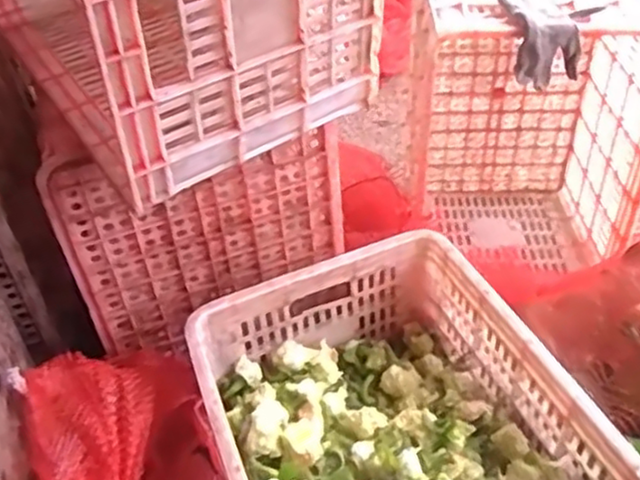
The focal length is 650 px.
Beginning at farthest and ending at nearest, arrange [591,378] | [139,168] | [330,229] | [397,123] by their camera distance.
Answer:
[397,123]
[330,229]
[591,378]
[139,168]

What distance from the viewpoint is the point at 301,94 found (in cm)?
62.4

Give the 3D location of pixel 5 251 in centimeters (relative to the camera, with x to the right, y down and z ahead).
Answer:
(-41.4, 1.2, 87.9)

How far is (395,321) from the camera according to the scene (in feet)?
3.159

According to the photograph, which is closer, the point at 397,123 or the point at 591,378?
the point at 591,378

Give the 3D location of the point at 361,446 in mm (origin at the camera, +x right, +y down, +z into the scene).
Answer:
(48, 230, 770)

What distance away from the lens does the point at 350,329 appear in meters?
0.929

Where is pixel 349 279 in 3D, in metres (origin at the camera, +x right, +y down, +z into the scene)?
(0.040, 0.050, 0.866)

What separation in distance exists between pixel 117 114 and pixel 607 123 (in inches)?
33.74

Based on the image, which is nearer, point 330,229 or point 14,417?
point 14,417

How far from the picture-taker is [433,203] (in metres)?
1.314

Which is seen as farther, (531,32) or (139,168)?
(531,32)

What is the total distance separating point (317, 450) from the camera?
76.9 cm

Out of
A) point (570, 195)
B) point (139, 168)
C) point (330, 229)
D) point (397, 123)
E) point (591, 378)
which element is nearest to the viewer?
point (139, 168)

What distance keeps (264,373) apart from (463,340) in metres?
0.268

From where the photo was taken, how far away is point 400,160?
144.0cm

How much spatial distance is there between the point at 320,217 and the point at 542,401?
1.154 ft

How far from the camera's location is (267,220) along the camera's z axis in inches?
33.47

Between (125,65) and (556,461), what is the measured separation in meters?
0.612

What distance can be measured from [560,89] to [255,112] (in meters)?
0.766

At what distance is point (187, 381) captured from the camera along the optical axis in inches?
33.66

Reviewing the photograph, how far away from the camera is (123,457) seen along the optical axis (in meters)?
0.741

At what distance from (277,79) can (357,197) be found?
44.7cm
